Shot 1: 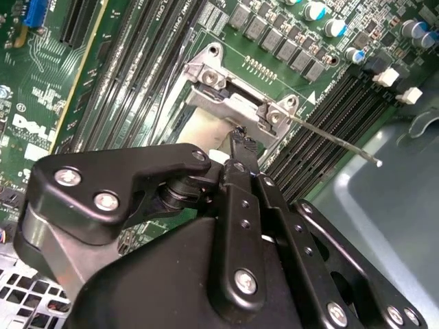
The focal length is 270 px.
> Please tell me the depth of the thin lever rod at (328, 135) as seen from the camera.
13.0 centimeters
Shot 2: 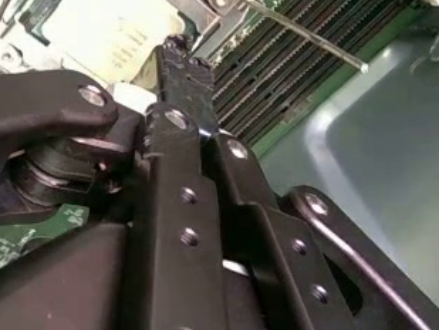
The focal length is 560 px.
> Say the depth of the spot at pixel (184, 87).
15.6 centimeters
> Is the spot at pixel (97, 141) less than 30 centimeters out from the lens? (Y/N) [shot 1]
Y
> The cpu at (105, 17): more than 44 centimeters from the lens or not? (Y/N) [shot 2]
N
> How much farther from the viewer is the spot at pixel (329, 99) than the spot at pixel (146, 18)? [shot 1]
2.3 centimeters
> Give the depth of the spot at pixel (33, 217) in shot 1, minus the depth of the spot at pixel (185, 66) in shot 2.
-9.7 centimeters
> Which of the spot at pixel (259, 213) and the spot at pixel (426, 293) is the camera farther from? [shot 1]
the spot at pixel (426, 293)
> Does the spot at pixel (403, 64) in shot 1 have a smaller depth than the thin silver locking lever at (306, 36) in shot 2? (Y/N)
Y
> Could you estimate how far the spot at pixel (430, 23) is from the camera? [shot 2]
22.7 centimeters
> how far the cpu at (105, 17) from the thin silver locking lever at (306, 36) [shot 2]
7.8 centimeters
